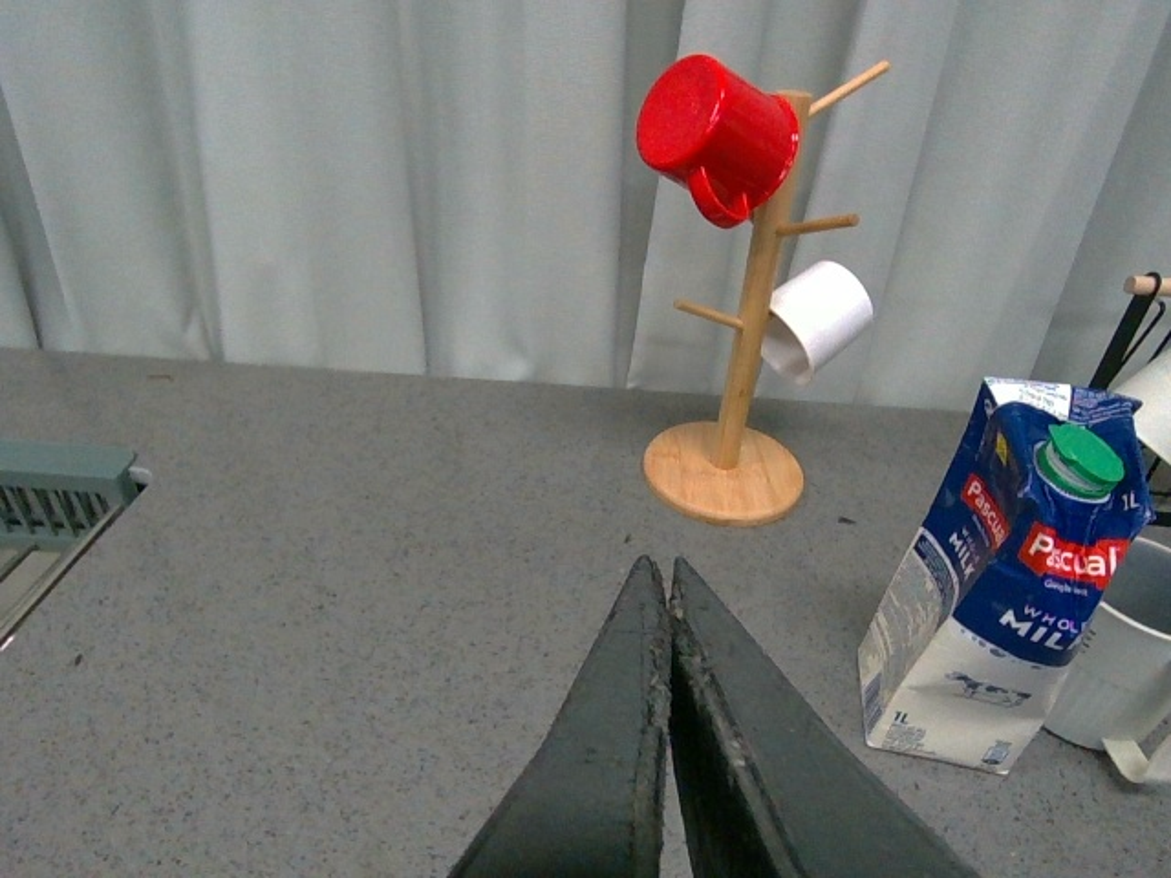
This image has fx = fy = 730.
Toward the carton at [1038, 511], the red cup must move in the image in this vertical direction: down.
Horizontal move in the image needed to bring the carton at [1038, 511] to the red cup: left.
